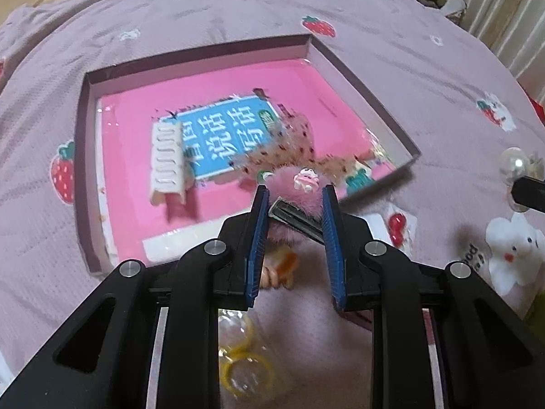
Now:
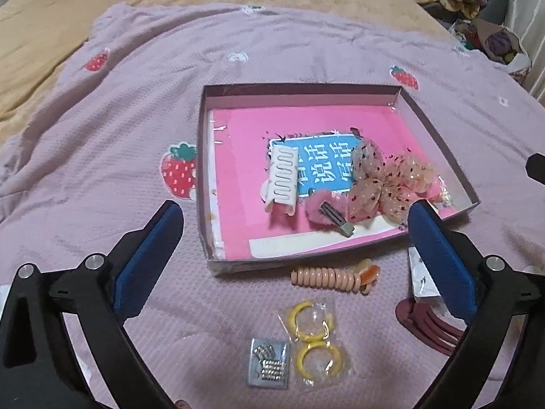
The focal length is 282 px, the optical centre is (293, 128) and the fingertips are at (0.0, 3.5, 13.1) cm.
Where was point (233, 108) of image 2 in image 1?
[122, 91]
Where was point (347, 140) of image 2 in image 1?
[248, 104]
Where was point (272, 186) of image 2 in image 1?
[153, 174]
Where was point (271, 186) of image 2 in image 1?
[153, 174]
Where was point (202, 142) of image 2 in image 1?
[84, 136]
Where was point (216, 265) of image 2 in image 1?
[102, 277]
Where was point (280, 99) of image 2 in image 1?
[171, 71]
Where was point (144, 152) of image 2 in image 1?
[35, 159]
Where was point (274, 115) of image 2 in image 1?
[166, 90]
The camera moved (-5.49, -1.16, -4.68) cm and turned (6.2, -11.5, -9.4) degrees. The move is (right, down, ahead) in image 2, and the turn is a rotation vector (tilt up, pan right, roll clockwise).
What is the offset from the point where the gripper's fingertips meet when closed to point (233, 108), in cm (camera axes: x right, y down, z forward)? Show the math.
Match in image 1: (122, 91)
Lens distortion: too large to triangulate
Depth ≈ 37.4 cm
Right of the camera ≈ -8.1 cm
Down from the camera ≈ -2.7 cm
From the fingertips = (right, down, depth) − fingertips = (-8.1, -2.7, 37.4) − (0.0, 3.5, 13.1) = (-8.1, -6.2, 24.3) cm
Between the fingers? no
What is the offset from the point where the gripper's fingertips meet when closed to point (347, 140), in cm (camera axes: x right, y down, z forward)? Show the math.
Match in image 1: (248, 104)
Lens distortion: small
Without the rotation = (248, 104) rotated by (-6.2, 11.5, 9.4) degrees = (307, 132)
Disparity in x = 307 − 347 = -40 px
Pixels from centre = 307 − 293 = 14 px
Depth = (focal length × move right − pixels from centre × move ahead) ÷ disparity = (282 × (-5.49) − 14 × (-4.68)) ÷ (-40) = (-1548.18 − (-65.52)) ÷ (-40) = -1482.66 ÷ (-40) = 37.1 cm
Right of the camera = (x − centre x) × depth ÷ focal length = (347 − 293) × 37.1 ÷ 282 = 7.1 cm
Down from the camera = (y − centre y) × depth ÷ focal length = (140 − 128) × 37.1 ÷ 282 = 1.6 cm
From the fingertips = (right, down, depth) − fingertips = (7.1, 1.6, 37.1) − (0.0, 3.5, 13.1) = (7.1, -1.9, 24.0) cm
Between the fingers? no
